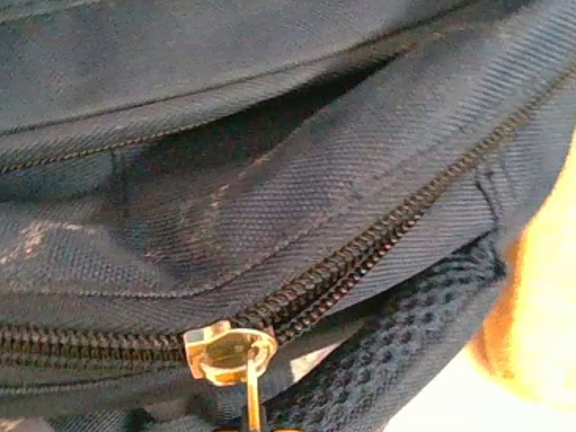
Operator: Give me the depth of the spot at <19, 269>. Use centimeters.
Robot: 11.4 cm or so.
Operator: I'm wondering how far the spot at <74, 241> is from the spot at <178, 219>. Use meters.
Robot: They're about 0.021 m apart.
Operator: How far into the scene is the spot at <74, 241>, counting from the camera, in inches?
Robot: Its depth is about 4.6 in.
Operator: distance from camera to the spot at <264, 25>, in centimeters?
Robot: About 12.4 cm from the camera.
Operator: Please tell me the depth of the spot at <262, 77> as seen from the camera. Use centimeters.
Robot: It's roughly 12.2 cm from the lens.
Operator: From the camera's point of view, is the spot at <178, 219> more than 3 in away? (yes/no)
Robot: Yes
